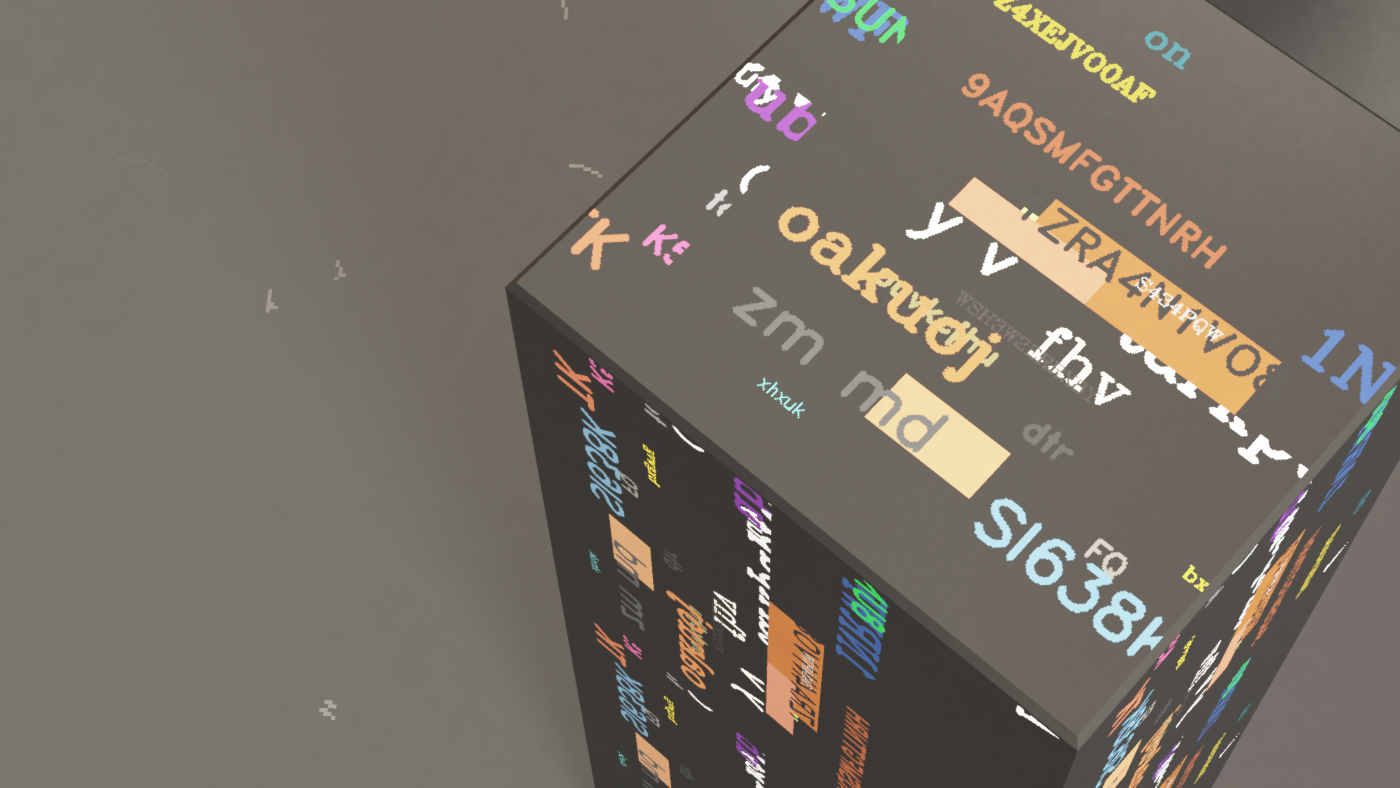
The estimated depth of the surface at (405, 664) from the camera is 430 millimetres.
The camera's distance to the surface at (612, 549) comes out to 276 millimetres.
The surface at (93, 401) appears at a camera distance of 454 millimetres.
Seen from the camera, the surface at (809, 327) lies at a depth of 233 millimetres.
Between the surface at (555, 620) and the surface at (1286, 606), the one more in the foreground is the surface at (1286, 606).
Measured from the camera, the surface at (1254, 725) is 423 millimetres away.
